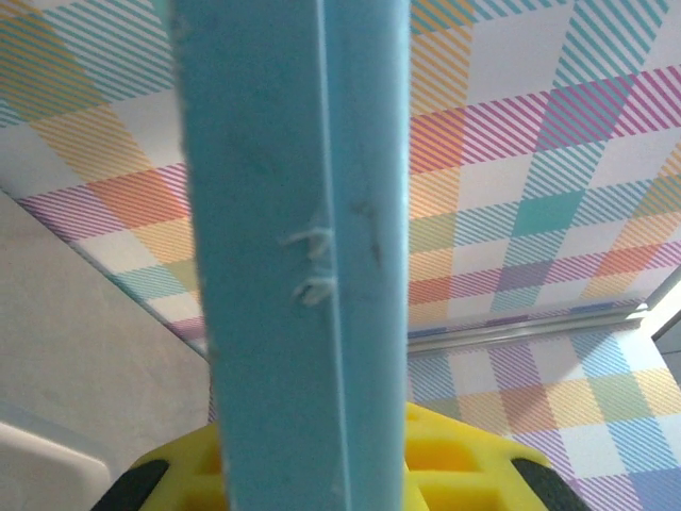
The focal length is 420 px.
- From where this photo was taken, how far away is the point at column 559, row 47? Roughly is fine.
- 392mm.
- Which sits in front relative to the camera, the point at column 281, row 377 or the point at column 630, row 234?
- The point at column 281, row 377.
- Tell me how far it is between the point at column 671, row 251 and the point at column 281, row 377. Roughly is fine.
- 881mm.
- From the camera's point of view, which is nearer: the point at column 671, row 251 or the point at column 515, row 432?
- The point at column 671, row 251.
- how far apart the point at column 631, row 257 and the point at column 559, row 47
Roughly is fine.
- 482mm.
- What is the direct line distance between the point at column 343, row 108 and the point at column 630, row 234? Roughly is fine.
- 773mm.
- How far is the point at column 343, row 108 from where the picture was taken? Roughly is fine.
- 42mm.
